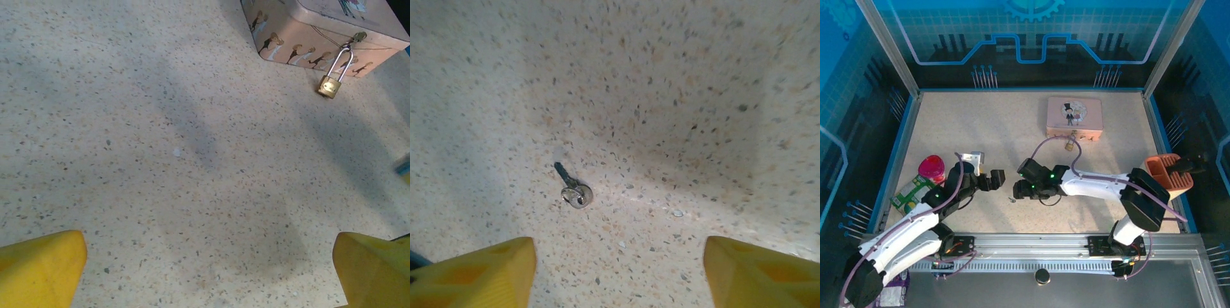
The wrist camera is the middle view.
- The key at pixel [573, 189] sits on which side of the fingers, left or right?
- Left
- How far forward along the tool axis does the key at pixel [573, 189] sit relative to the gripper's fingertips, in mm?
- 60 millimeters
